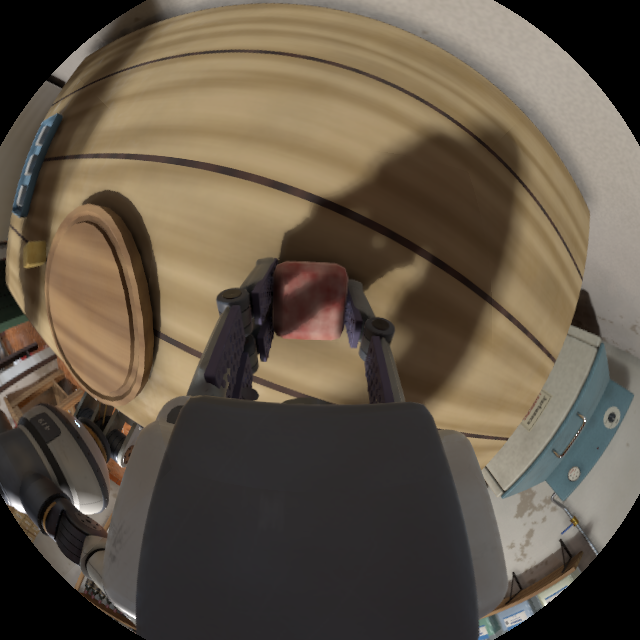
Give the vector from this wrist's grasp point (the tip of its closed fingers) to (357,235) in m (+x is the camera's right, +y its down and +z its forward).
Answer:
(0.034, -0.051, 0.017)

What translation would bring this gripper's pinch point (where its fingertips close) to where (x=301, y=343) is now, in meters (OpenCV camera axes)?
(-0.008, 0.028, 0.036)

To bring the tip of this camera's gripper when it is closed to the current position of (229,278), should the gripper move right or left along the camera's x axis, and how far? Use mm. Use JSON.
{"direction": "left", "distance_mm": 61}

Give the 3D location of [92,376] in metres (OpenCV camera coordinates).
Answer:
(-0.268, 0.067, 0.152)

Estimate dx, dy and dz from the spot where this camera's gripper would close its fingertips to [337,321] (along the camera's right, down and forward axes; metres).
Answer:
(0.016, 0.011, -0.012)

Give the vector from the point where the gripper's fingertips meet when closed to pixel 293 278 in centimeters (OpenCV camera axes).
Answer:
(-0.7, -1.1, -2.0)

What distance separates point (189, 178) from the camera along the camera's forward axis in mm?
129

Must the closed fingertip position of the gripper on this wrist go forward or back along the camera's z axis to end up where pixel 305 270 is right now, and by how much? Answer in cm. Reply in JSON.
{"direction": "back", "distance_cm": 1.9}

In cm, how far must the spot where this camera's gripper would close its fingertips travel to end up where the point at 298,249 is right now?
4.5

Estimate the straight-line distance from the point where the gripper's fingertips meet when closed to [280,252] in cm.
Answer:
4.7

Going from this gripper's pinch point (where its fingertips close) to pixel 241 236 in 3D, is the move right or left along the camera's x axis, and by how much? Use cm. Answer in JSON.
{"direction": "left", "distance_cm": 5.1}

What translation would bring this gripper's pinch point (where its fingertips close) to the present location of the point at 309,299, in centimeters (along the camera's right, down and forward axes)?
(0.1, -0.1, -1.7)

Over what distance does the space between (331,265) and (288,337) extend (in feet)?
0.15

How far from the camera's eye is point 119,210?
12.8 centimetres

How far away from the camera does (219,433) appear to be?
19mm

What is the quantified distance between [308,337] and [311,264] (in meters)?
0.04

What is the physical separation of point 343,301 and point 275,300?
0.04 meters

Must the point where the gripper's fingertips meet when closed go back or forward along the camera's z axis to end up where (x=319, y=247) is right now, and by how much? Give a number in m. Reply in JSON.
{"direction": "forward", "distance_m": 0.018}

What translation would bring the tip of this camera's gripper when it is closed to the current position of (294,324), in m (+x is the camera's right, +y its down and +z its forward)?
(-0.007, 0.013, -0.013)

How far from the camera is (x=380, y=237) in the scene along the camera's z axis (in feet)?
0.49
